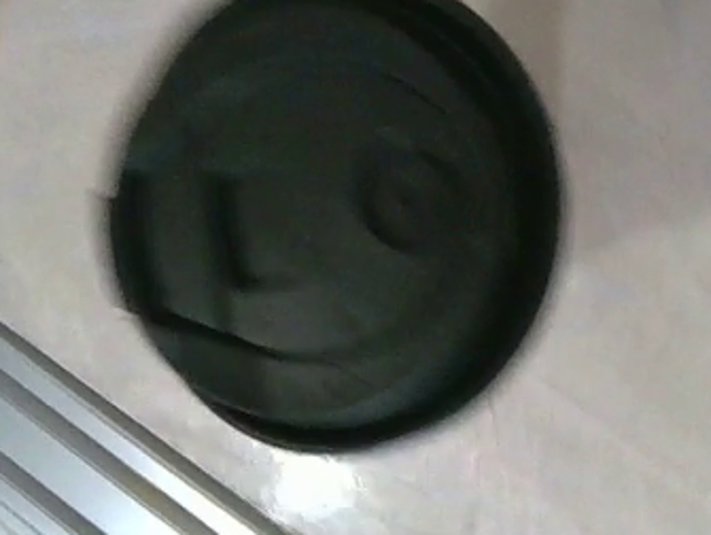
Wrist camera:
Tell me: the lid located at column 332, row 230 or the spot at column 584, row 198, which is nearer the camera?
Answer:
the lid located at column 332, row 230
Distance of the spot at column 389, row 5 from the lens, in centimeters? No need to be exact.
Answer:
14 cm
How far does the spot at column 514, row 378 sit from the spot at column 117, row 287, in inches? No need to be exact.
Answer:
5 in
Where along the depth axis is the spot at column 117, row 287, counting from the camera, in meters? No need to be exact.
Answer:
0.16 m
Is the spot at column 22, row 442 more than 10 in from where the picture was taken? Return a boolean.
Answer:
true
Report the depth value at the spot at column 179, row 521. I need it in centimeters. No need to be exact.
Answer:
30 cm
